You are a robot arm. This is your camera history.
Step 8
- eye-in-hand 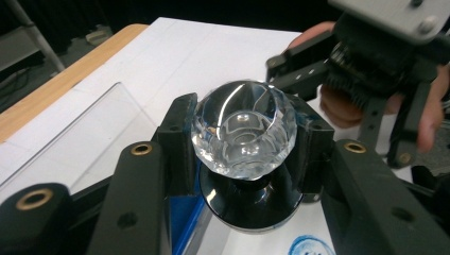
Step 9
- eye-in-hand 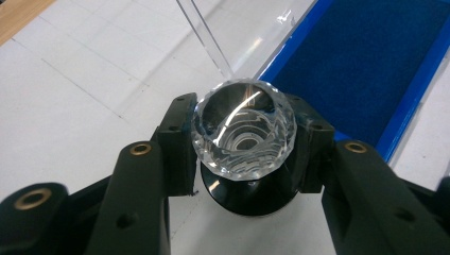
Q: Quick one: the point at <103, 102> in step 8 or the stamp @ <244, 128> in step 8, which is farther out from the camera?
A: the point at <103, 102> in step 8
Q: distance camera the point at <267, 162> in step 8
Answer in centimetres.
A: approx. 8.1 centimeters
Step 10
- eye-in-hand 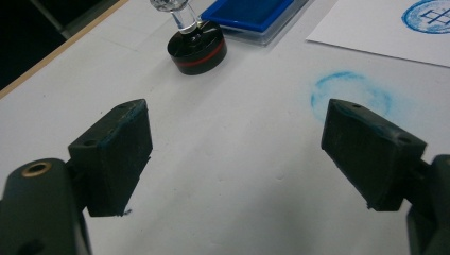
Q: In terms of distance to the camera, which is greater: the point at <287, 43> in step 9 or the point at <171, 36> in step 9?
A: the point at <171, 36> in step 9
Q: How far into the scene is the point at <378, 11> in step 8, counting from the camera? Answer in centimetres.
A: approx. 12.2 centimeters
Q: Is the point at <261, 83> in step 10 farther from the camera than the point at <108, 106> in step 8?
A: no
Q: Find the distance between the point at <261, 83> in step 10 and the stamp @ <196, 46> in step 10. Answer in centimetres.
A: approx. 6.5 centimeters
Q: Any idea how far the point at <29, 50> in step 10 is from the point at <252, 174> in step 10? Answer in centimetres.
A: approx. 171.5 centimeters
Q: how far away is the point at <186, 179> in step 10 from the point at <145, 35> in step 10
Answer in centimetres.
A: approx. 22.0 centimeters
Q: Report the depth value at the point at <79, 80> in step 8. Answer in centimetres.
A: approx. 43.2 centimeters
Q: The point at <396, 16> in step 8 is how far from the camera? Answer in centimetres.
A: approx. 11.8 centimeters
